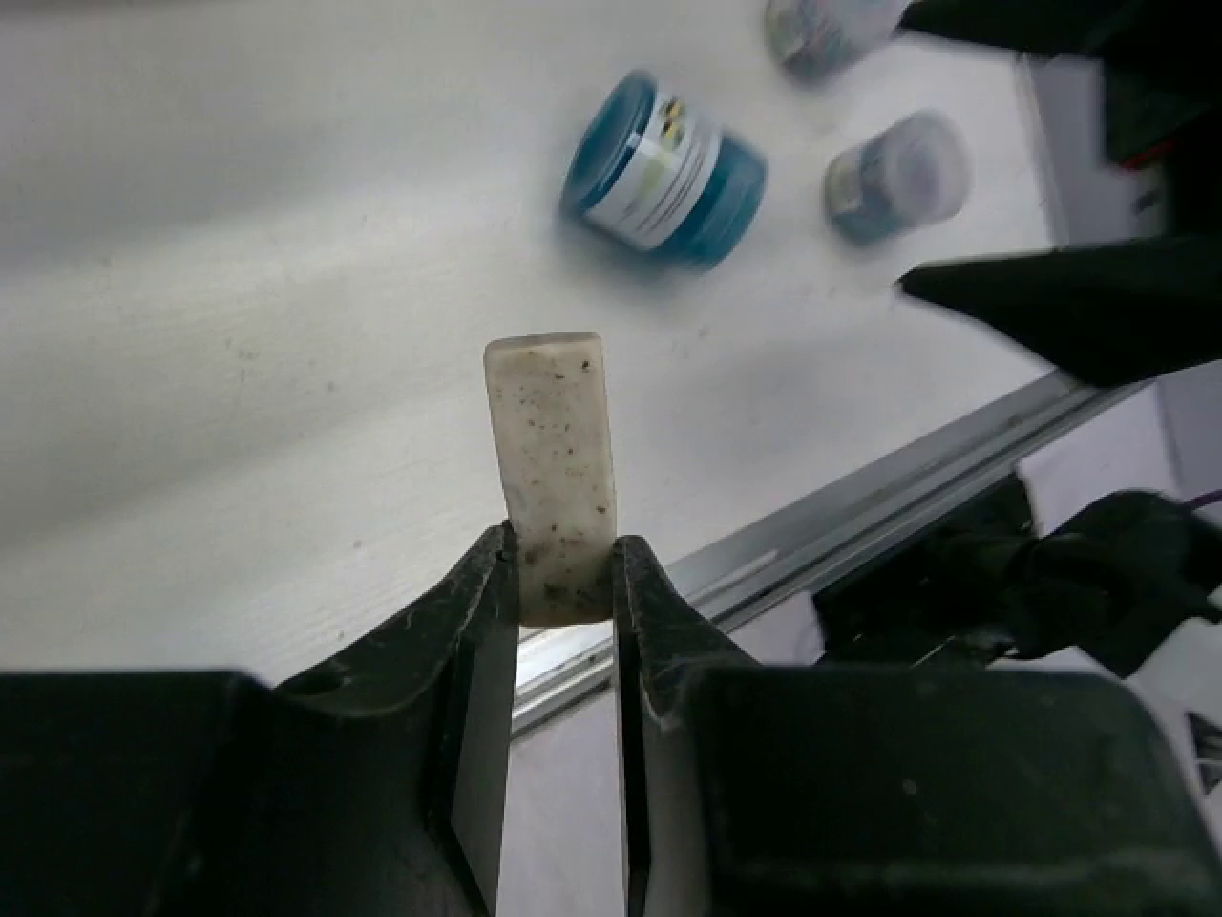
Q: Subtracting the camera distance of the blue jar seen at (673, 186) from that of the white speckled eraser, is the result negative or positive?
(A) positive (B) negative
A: B
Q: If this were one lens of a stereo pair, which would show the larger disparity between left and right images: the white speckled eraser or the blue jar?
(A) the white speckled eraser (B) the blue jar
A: A
